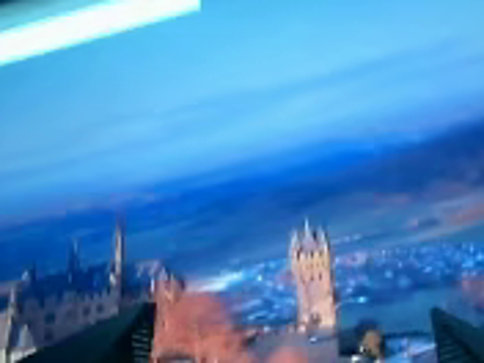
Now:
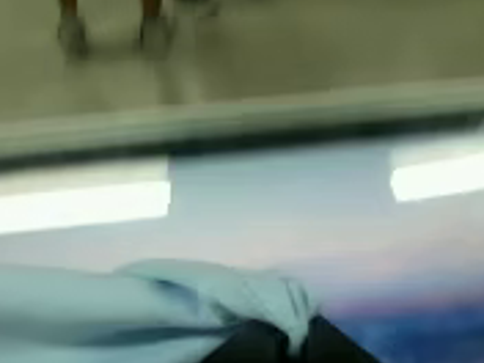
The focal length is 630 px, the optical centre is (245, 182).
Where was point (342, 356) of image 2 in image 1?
on the gripper
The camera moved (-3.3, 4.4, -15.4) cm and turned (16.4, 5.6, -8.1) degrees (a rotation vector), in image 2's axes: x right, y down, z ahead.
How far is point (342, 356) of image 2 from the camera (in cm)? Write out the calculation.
In image 1: it moves with the camera, so can't triangulate
Depth ≈ 14.7 cm
